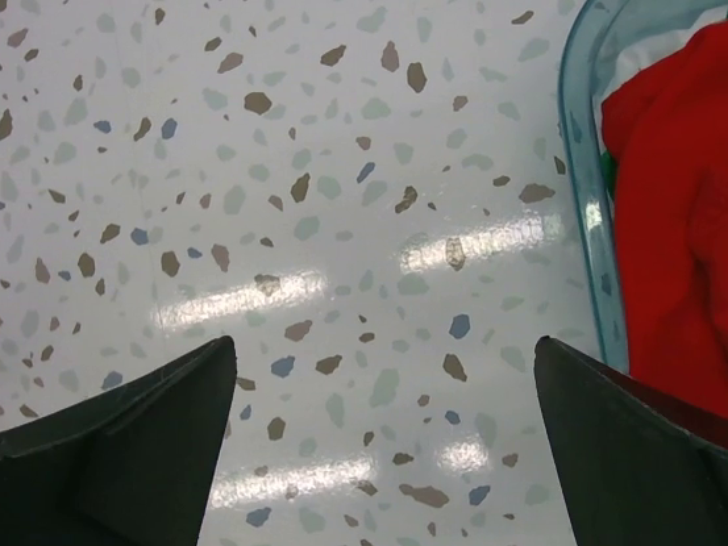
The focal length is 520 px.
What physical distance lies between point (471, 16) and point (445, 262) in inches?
6.30

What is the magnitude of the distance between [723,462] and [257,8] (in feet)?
1.296

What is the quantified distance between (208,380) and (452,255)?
0.222 meters

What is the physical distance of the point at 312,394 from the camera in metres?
0.342

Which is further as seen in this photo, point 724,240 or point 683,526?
point 724,240

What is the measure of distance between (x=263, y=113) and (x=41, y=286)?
8.58 inches

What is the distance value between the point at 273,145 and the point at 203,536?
0.274 meters

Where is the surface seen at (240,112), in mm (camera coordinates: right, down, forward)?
(-87, -113, 372)

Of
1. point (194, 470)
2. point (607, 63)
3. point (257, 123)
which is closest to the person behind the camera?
point (194, 470)

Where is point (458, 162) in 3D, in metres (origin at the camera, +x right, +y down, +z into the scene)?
(0.060, -0.070, 0.329)

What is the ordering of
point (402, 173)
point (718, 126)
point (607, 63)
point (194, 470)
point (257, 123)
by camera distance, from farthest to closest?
point (257, 123)
point (402, 173)
point (607, 63)
point (718, 126)
point (194, 470)

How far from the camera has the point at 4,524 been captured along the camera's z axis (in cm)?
6.2

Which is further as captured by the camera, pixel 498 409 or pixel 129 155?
pixel 129 155

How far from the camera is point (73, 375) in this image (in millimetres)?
391

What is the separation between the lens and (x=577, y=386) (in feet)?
0.380

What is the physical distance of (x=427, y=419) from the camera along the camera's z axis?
0.322 m

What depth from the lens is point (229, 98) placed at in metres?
0.375

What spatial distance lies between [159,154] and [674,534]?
38.9cm

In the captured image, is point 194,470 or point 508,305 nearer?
point 194,470

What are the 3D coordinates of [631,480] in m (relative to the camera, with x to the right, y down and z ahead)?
(0.048, 0.037, 0.088)

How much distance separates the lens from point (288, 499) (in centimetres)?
34.1

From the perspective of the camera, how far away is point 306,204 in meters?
0.353

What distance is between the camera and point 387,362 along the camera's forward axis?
1.085 ft
